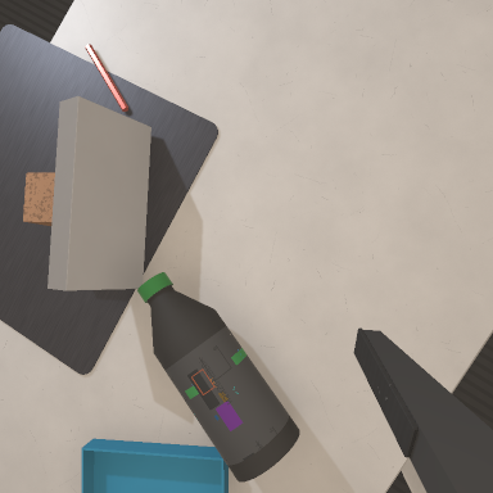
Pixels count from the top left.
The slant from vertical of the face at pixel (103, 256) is 24°.
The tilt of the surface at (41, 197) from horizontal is 0°.
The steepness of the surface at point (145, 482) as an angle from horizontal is 0°.
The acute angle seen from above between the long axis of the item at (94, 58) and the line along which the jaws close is 59°.
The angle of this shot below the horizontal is 81°.
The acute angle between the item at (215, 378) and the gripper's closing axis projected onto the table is 54°.
